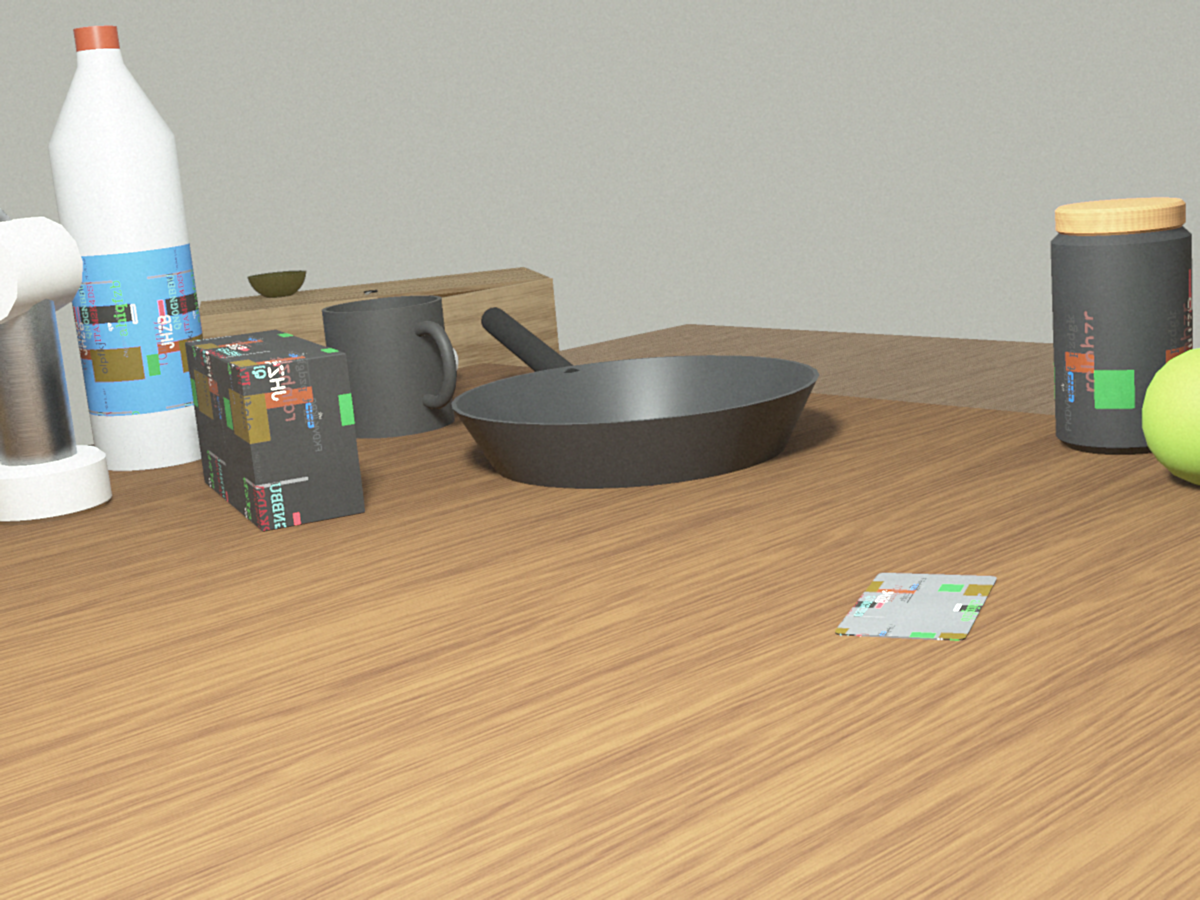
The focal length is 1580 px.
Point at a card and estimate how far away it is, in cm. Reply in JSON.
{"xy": [918, 606], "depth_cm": 68.0}
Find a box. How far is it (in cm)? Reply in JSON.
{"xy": [276, 427], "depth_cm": 91.1}
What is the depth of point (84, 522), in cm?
98.4
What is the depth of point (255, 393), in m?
0.903
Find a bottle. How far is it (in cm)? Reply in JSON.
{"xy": [127, 260], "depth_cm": 110.6}
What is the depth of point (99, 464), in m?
1.015
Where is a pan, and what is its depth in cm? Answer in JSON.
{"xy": [626, 399], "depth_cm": 113.6}
